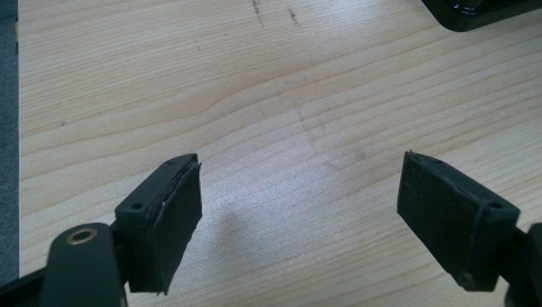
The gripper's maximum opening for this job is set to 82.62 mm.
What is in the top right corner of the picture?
part of a shiny black object
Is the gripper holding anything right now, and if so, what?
nothing, it's empty
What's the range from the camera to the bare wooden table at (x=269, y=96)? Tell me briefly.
It's 0.156 m away.
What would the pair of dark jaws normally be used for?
gripping and picking up objects
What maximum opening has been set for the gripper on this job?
82.62 mm
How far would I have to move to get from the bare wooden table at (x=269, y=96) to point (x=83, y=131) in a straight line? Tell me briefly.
The distance is about 0.103 m.
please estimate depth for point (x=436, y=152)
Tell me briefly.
The depth is 0.141 m.
